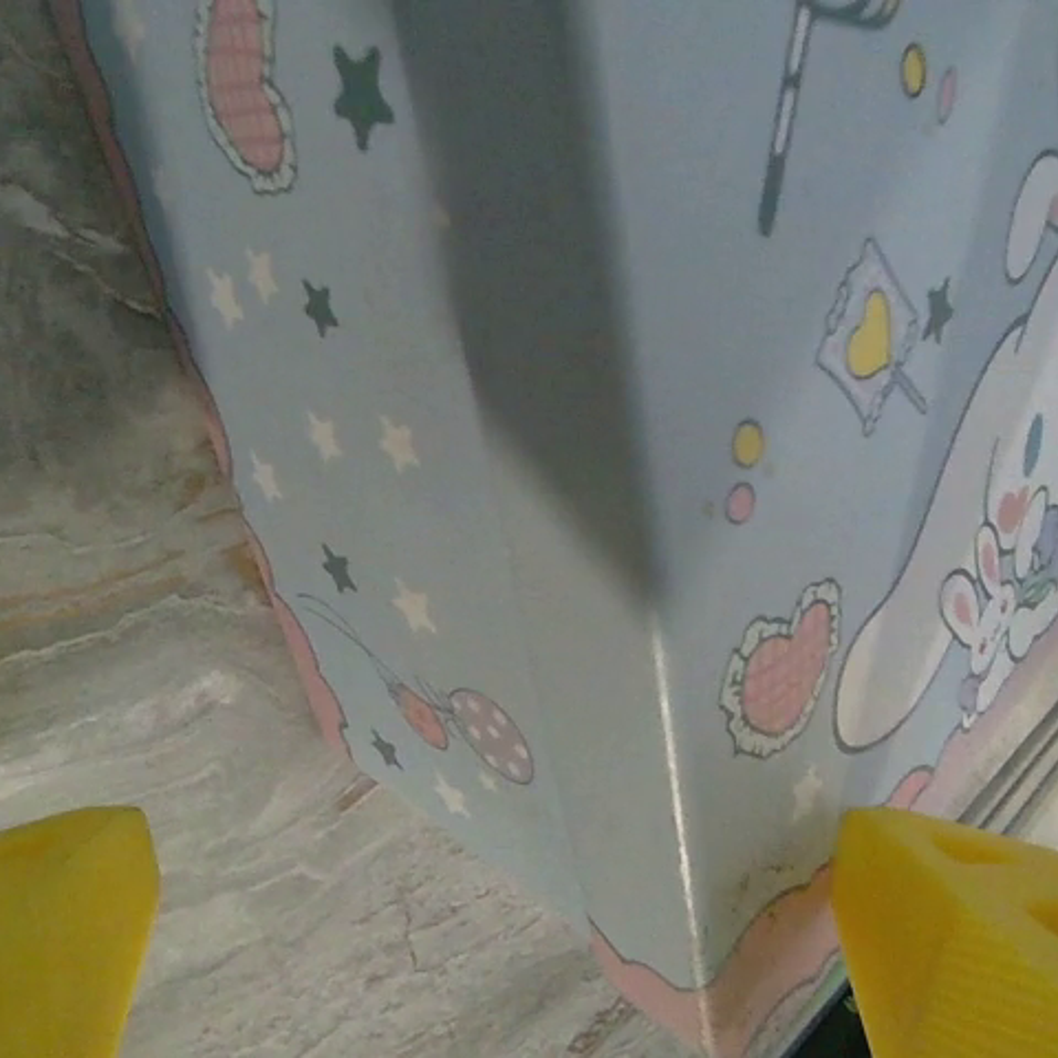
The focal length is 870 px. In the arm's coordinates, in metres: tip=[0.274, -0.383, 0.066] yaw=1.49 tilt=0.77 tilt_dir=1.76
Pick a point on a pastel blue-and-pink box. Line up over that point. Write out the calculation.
Pastel blue-and-pink box: at (684, 369)
Going straight down, the gripper lands at: (490, 855)
Error right in the image ≈ -0.009 m, ignoring height (the point only appears right of the landing spot because of the viewpoint)
Error up in the image ≈ 0.053 m
Image right, in the arm's axes = (cos(yaw), sin(yaw)) = (cos(1.49), sin(1.49)) = (0.081, 0.997)
Image up, in the arm's axes = (-sin(yaw), cos(yaw)) = (-0.997, 0.081)
Move = error right · image right + error up · image up = -0.009 · (0.081, 0.997) + 0.053 · (-0.997, 0.081) = (-0.054, -0.005) m
Goal = tip + move = (0.274, -0.383) + (-0.054, -0.005) = (0.220, -0.388) m
Distance to move = √((-0.054)² + (-0.005)²) = 0.054 m
Lined up before the move (within 0.02 m)? 0.054 ≥ 0.02, so no
